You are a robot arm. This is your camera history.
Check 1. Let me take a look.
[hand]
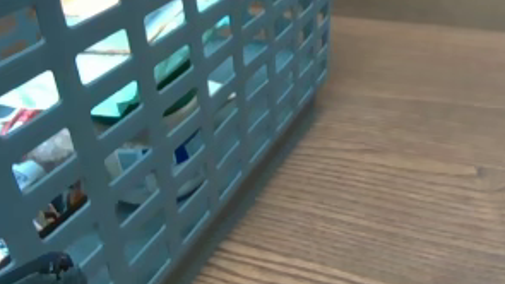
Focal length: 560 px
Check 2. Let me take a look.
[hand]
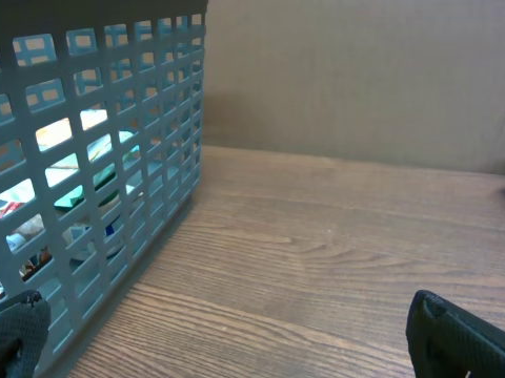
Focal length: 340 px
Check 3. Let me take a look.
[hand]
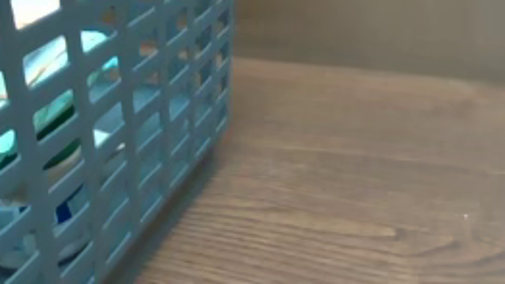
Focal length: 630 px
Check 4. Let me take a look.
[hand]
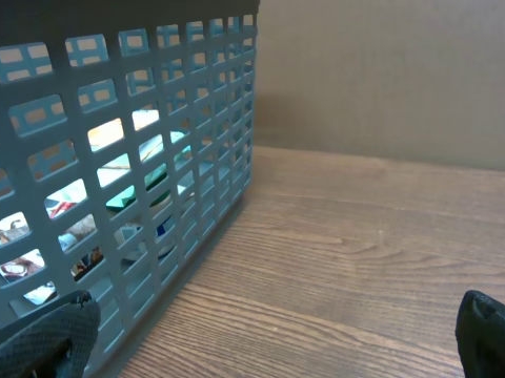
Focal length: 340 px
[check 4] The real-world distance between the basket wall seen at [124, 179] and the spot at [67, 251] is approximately 2 inches.
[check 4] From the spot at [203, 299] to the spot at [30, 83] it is 9 inches.
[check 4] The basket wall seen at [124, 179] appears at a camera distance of 9 inches.
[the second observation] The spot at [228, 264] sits 15 inches from the camera.
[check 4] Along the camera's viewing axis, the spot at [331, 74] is 23 inches out.
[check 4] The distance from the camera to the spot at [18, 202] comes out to 7 inches.
